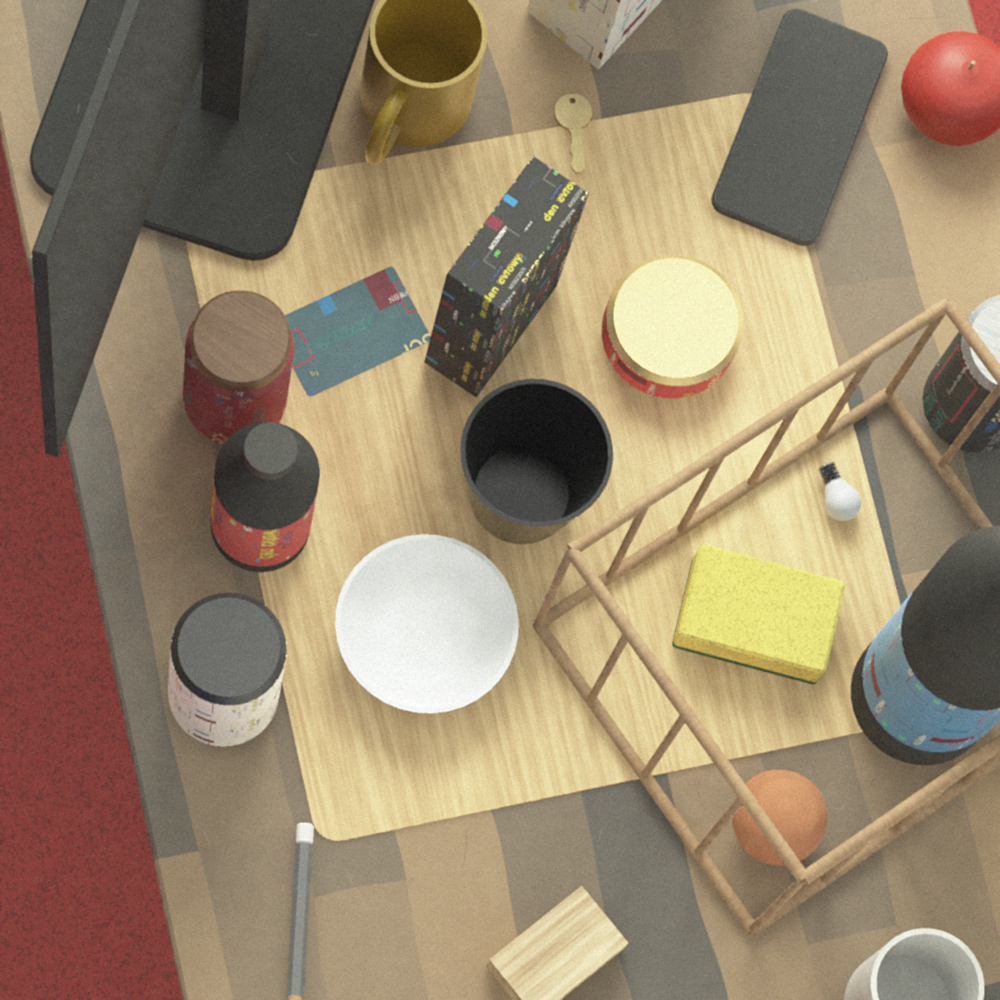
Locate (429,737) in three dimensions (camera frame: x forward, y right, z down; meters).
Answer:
(2.264, -0.042, 0.143)

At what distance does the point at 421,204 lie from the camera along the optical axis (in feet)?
7.73

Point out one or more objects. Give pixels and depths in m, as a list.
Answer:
- block (558,951): 2.214 m
- bulb (839,494): 2.308 m

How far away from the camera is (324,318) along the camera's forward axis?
7.637 feet

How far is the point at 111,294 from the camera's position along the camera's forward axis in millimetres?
2205

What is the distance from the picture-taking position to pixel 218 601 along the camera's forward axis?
2.15 metres

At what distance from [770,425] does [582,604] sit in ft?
0.69

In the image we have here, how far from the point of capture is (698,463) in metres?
2.13

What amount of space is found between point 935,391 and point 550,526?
269 millimetres

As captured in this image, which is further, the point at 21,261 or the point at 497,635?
the point at 21,261

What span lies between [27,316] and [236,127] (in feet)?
2.98

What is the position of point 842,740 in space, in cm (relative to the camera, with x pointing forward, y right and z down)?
(229.0, 20.8, 14.6)

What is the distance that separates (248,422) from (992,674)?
1.579 feet

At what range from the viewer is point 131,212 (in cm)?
216.9

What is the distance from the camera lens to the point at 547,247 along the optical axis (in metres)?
2.18

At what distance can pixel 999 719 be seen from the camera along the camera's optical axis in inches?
86.49

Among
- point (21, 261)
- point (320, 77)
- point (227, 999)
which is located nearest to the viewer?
point (227, 999)
